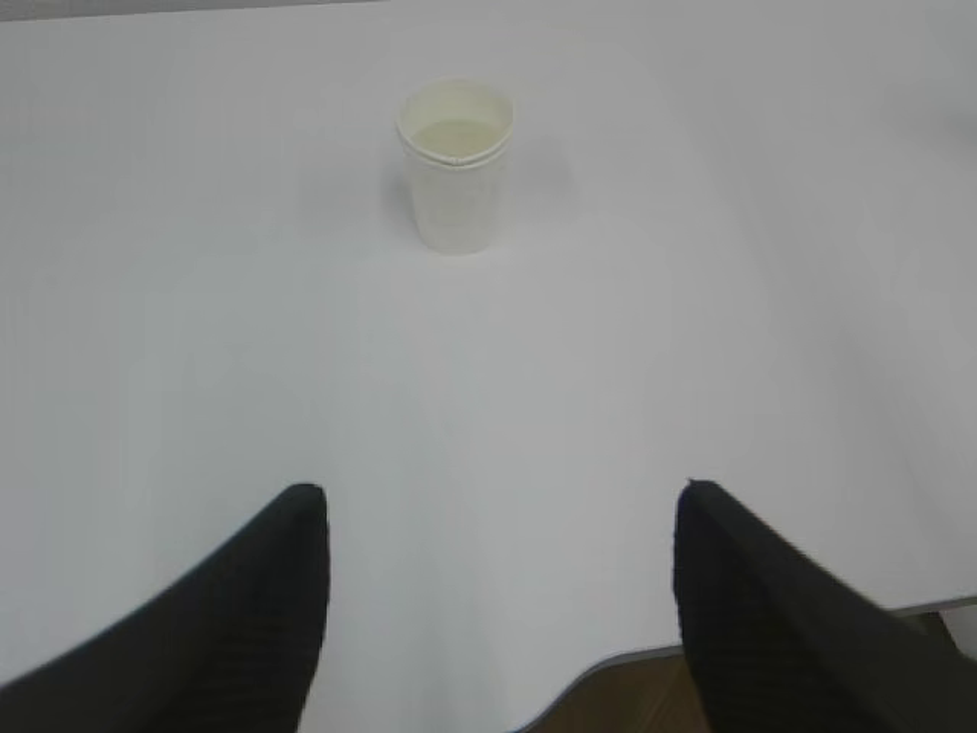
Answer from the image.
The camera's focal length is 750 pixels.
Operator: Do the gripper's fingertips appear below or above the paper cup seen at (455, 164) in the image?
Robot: below
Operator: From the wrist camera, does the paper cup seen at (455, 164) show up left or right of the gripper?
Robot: left
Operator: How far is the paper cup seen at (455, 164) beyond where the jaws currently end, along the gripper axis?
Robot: 0.308 m
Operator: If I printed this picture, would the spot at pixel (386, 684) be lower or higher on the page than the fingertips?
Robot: lower
